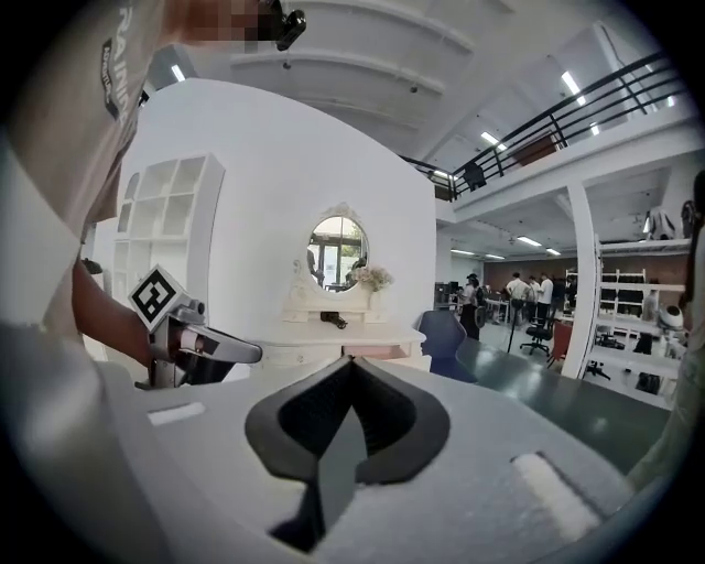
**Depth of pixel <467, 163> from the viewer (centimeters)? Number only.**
288.2

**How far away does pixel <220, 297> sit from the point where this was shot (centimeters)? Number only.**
107.2

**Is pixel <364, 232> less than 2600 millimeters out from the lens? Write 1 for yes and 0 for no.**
1

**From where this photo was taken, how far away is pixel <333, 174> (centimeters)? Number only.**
118.6

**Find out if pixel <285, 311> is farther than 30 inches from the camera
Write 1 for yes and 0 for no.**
1

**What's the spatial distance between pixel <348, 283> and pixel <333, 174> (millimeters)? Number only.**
870

